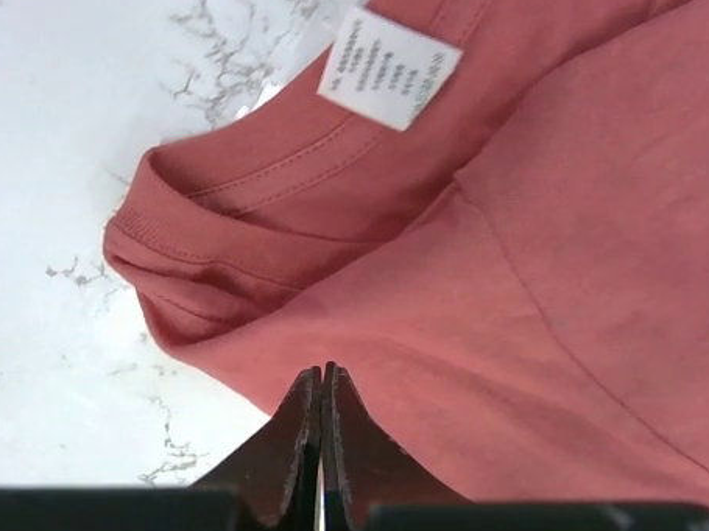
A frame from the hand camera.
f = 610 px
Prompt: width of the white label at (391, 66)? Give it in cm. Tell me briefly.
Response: Approximately 3.2cm.

